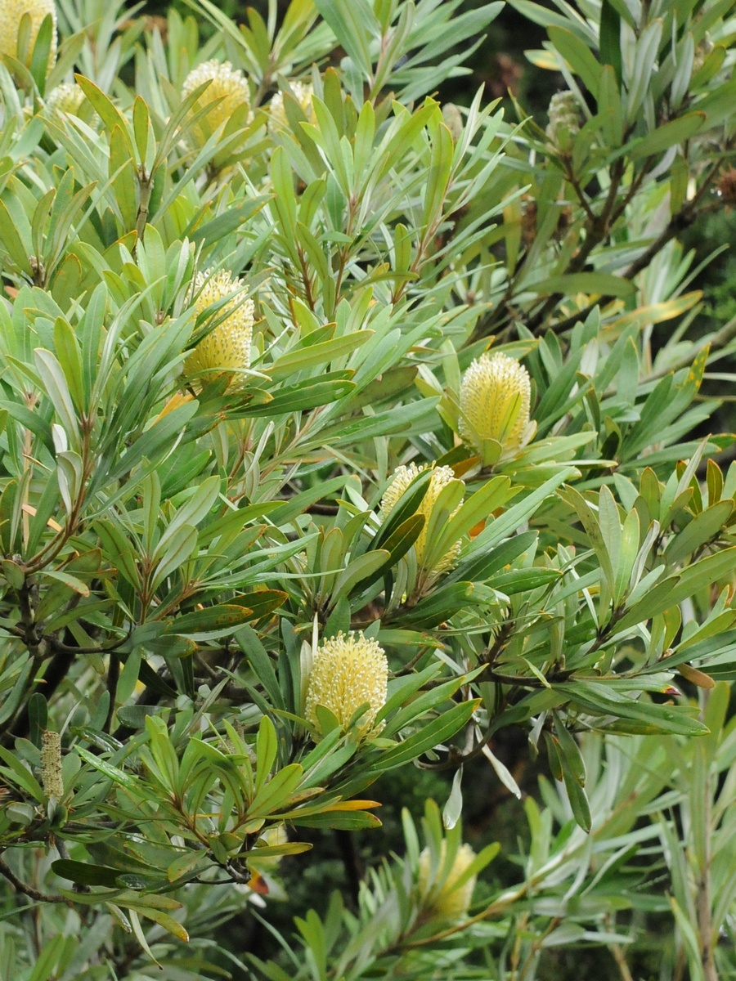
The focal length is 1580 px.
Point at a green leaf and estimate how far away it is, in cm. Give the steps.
Position in the image: (585, 284)
Edges: (528, 284), (635, 286)
Size in pixels = √((635 − 528)² + (286 − 284)²) = 107 px
Physical size ≈ 9.3 cm
Depth = focal length × physical size / size in pixels = 1580 × 9.3 / 107 = 137.3 cm
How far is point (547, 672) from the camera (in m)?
1.026
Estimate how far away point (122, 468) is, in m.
0.906
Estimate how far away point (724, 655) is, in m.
1.039
